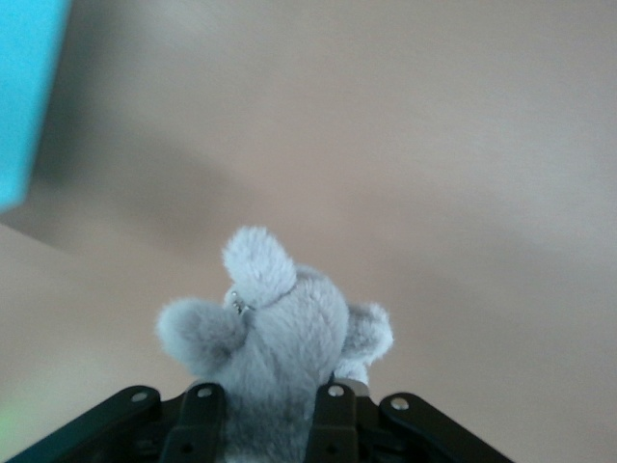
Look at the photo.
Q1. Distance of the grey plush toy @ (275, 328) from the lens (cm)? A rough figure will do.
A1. 13 centimeters

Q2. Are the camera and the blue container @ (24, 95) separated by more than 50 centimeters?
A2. no

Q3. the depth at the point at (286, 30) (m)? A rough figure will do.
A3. 0.30 meters

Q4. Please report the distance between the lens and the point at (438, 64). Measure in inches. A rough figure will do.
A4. 12 inches

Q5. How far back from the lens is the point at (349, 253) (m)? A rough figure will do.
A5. 0.36 meters

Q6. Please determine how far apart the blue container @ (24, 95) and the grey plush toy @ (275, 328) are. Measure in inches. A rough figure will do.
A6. 13 inches

